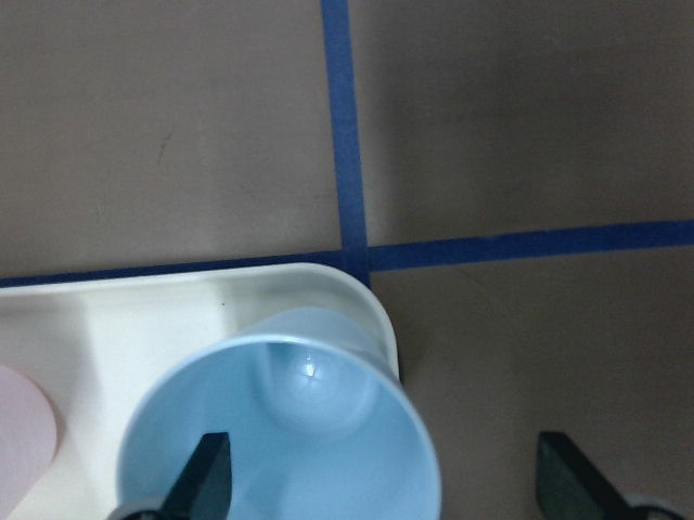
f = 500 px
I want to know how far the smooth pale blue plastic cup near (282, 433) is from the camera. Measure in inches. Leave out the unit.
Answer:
7.5
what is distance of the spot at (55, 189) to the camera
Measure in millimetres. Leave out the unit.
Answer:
193
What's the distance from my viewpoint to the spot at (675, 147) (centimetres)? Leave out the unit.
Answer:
18.6
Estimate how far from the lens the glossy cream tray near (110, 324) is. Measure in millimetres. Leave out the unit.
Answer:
197
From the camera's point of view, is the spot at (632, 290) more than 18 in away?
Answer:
no
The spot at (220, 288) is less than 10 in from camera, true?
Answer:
yes
